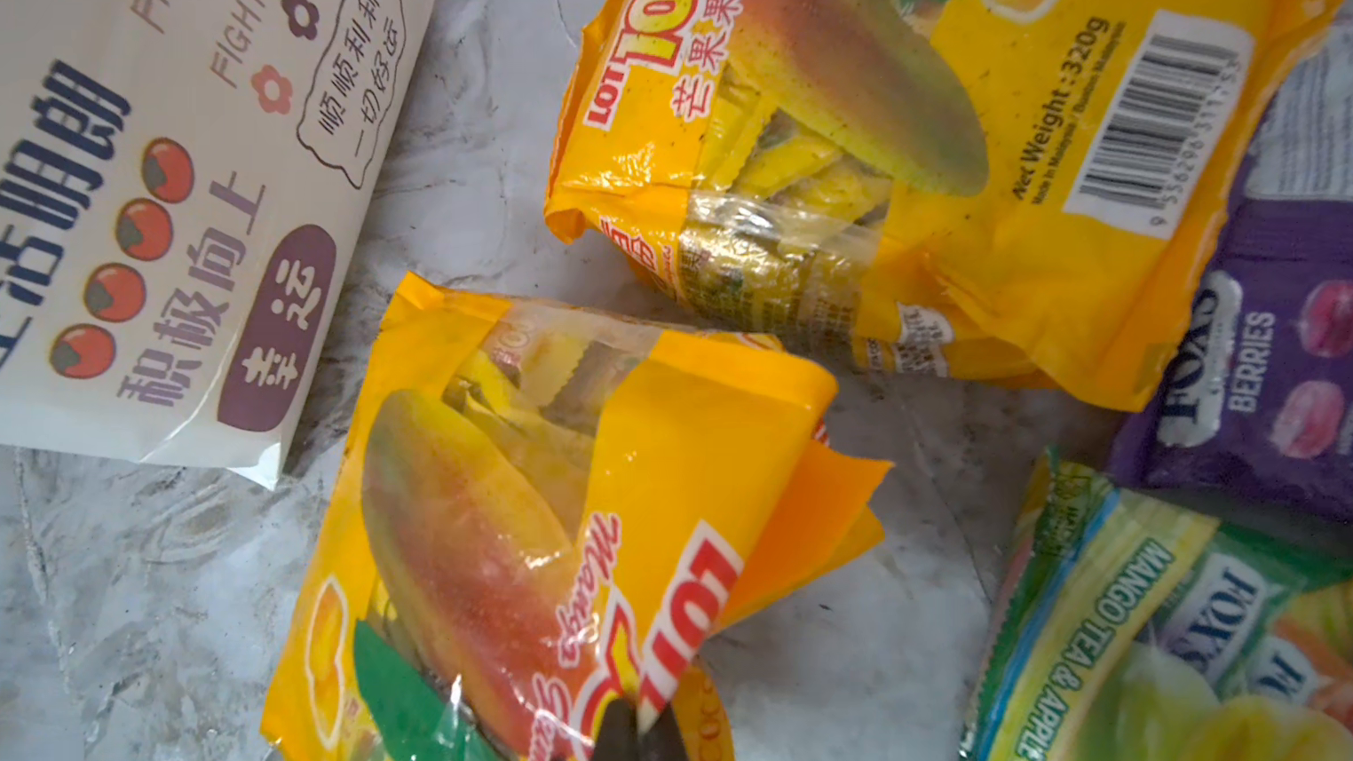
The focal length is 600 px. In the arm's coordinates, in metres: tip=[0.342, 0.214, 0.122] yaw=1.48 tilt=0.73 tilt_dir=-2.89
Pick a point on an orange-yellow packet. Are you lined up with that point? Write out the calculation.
Orange-yellow packet: at (926, 79)
Going straight down, the gripper lands at: (726, 626)
Gap right in the image ≈ 0.064 m
Gap up in the image ≈ 0.134 m
Image right, in the arm's axes = (cos(yaw), sin(yaw)) = (cos(1.48), sin(1.48)) = (0.091, 0.996)
Image up, in the arm's axes = (-sin(yaw), cos(yaw)) = (-0.996, 0.091)
Move = gap right × image right + gap up × image up = 0.064 × (0.091, 0.996) + 0.134 × (-0.996, 0.091) = (-0.128, 0.076) m
New position = tip + move = (0.342, 0.214) + (-0.128, 0.076) = (0.214, 0.290) m
Length of the move = √((-0.128)² + 0.076²) = 0.149 m
Lined up (within 0.02 m)? 0.149 ≥ 0.02, so no
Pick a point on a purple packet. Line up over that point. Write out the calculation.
Purple packet: at (1328, 405)
Going straight down, the gripper lands at: (726, 626)
Gap right in the image ≈ 0.147 m
Gap up in the image ≈ 0.055 m
Image right, in the arm's axes = (cos(yaw), sin(yaw)) = (cos(1.48), sin(1.48)) = (0.091, 0.996)
Image up, in the arm's axes = (-sin(yaw), cos(yaw)) = (-0.996, 0.091)
Move = gap right × image right + gap up × image up = 0.147 × (0.091, 0.996) + 0.055 × (-0.996, 0.091) = (-0.041, 0.151) m
New position = tip + move = (0.342, 0.214) + (-0.041, 0.151) = (0.301, 0.365) m
Length of the move = √((-0.041)² + 0.151²) = 0.156 m
Lined up before moving (within 0.02 m)? 0.156 ≥ 0.02, so no
